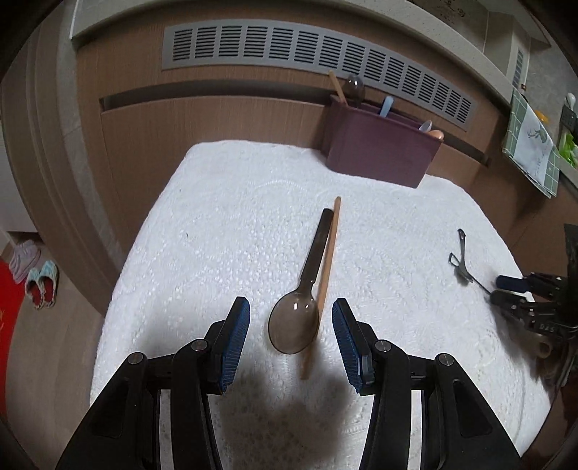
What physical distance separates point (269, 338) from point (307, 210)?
0.144m

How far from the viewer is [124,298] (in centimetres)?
13.3

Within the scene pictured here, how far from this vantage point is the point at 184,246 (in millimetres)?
177

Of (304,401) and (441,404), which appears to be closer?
(441,404)

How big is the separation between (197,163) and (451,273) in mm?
356

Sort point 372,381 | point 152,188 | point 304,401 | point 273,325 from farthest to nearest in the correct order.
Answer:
point 152,188, point 273,325, point 304,401, point 372,381

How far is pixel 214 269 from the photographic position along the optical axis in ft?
0.551

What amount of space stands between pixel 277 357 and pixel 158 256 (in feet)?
0.416

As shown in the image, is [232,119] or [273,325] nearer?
[273,325]

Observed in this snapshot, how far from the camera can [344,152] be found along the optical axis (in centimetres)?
29.2

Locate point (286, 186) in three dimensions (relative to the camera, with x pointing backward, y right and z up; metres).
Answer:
(-0.265, -0.004, 0.071)

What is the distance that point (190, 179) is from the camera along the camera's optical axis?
0.806 feet

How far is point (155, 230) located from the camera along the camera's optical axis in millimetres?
183

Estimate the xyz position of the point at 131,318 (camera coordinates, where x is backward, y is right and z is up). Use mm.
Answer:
(-124, -114, -53)

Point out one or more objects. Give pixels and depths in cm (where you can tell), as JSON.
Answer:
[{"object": "smoky translucent spoon", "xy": [296, 322], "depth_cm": 14.0}, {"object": "white lace cloth", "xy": [224, 224]}, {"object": "wooden chopstick", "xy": [327, 275], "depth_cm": 18.2}, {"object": "green checked towel", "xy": [535, 145]}, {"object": "grey vent", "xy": [318, 62], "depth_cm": 24.7}]

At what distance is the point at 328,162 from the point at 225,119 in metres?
0.181

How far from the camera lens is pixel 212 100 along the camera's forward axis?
0.280 meters

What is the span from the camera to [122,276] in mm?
146
